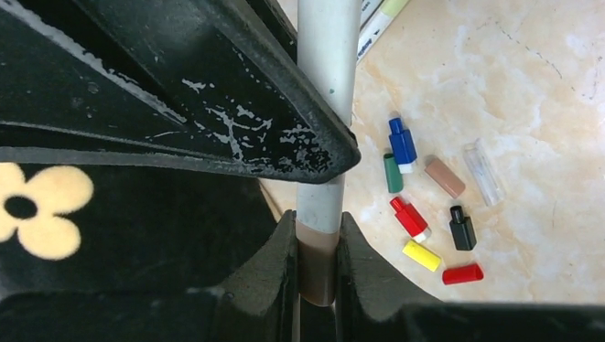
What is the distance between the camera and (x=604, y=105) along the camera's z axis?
0.207 m

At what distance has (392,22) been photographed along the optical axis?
0.264 metres

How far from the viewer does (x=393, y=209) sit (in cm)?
32.8

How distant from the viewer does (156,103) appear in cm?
7.7

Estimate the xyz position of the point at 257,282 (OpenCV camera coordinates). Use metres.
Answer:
(-0.009, 0.023, 0.083)

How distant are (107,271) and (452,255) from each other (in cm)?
29.2

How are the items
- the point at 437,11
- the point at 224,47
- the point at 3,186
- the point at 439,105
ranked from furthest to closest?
the point at 3,186
the point at 439,105
the point at 437,11
the point at 224,47

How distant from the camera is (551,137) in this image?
23.0cm

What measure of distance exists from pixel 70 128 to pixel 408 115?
24.0 cm

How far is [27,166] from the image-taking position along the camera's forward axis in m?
0.329

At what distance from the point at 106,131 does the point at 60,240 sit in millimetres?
314

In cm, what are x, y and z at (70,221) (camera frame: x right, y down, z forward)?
(-19.5, 4.3, 33.9)

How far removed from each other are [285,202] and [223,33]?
349mm

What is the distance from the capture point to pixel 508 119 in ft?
0.794

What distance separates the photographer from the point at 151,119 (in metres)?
0.079

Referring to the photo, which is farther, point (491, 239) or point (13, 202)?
point (13, 202)

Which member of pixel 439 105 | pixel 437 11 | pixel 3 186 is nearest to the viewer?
pixel 437 11

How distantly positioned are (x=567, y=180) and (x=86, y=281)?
14.90 inches

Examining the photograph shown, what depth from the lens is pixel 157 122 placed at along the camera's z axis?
0.080 m

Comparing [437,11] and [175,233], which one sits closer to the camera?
[437,11]

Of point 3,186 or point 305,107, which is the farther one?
point 3,186

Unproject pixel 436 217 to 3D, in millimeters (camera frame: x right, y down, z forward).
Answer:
(105, 36, 304)
